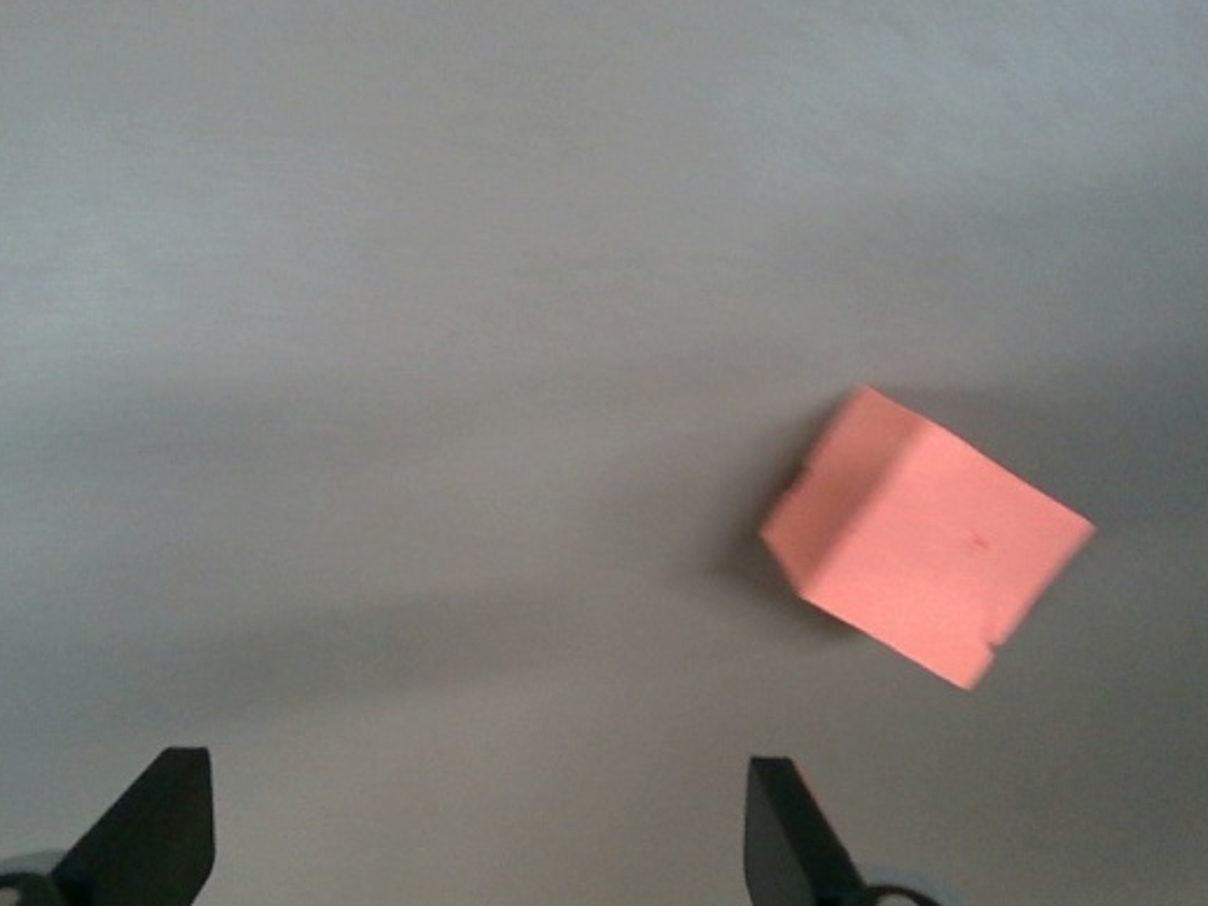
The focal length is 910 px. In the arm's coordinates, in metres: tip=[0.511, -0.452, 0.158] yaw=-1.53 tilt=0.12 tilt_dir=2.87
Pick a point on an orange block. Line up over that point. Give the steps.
Orange block: pixel (900, 531)
Spot straight below the gripper: (525, 547)
Error right in the image: about 0.111 m
Error up in the image: about 0.020 m
Image right, in the arm's axes = (cos(yaw), sin(yaw)) = (cos(-1.53), sin(-1.53)) = (0.041, -0.999)
Image up, in the arm's axes = (-sin(yaw), cos(yaw)) = (0.999, 0.041)
Move = error right * image right + error up * image up = 0.111 * (0.041, -0.999) + 0.020 * (0.999, 0.041) = (0.025, -0.110) m
New position = tip + move = (0.511, -0.452) + (0.025, -0.110) = (0.536, -0.562) m
Length of the move = sqrt(0.025^2 + (-0.110)^2) = 0.113 m
Lined up before moving (within 0.02 m)? 0.113 >= 0.02, so no
